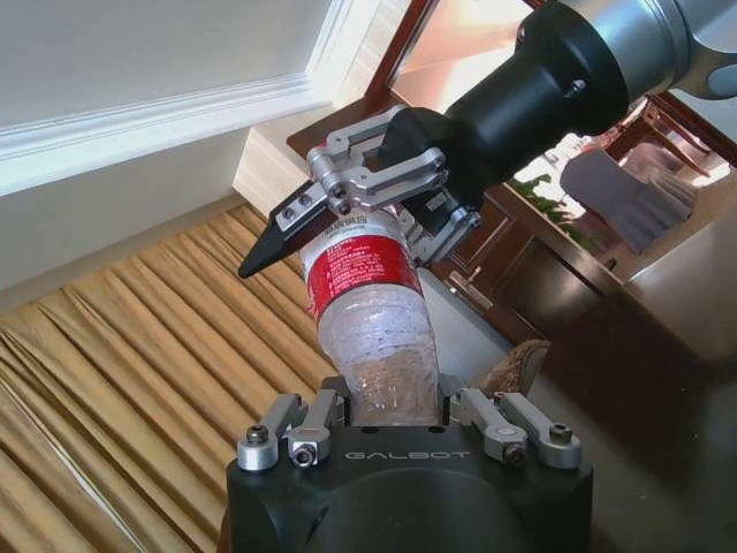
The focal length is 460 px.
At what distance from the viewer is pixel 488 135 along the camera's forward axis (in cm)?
21.0

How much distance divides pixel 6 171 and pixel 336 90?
6.009 feet

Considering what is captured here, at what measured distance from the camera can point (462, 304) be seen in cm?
210.0

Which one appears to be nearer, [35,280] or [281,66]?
[35,280]

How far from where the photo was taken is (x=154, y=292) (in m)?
2.43

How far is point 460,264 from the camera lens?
2114 millimetres

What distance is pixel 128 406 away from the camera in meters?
2.04

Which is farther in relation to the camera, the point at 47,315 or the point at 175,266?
the point at 175,266

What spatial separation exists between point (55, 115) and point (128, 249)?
868 mm

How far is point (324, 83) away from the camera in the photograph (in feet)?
9.24

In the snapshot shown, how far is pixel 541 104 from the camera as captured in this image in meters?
0.21

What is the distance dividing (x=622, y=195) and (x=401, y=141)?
12.447 ft

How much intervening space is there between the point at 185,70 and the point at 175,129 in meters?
0.27

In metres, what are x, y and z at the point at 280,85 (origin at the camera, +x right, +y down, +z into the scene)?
(-0.523, -1.140, 2.626)

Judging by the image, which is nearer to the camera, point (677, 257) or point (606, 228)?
point (677, 257)

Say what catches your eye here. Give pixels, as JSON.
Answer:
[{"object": "red label", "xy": [357, 258]}]

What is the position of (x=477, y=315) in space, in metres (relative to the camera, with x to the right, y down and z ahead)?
(0.488, 0.150, 2.075)

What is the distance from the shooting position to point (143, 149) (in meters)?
1.86
